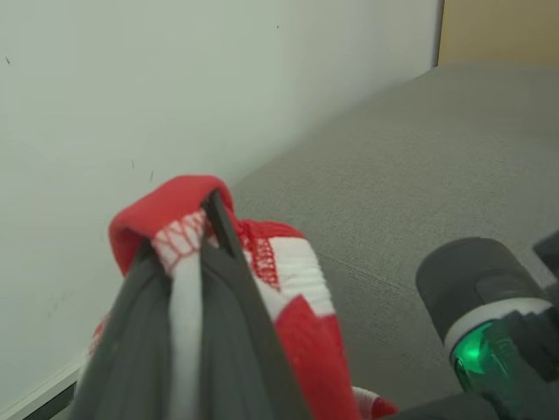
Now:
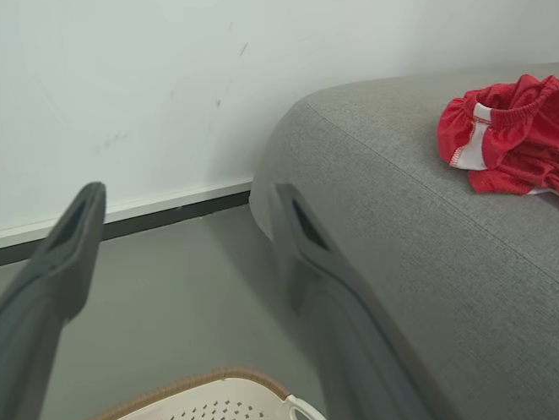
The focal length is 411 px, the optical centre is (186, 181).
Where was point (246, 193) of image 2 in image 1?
hidden
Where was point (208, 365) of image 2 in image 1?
out of view
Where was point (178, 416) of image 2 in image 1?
out of view
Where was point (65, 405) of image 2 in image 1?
out of view
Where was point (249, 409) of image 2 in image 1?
out of view
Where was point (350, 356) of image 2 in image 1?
on the gripper
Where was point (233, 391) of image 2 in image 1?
out of view
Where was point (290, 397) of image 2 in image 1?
out of view
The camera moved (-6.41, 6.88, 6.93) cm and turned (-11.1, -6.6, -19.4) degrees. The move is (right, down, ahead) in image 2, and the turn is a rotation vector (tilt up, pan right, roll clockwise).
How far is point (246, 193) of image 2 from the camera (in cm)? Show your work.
Match in image 1: hidden, so can't triangulate
Depth ≈ 83.3 cm
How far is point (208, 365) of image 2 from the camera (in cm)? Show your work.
Match in image 1: out of view, so can't triangulate
Depth ≈ 57.4 cm
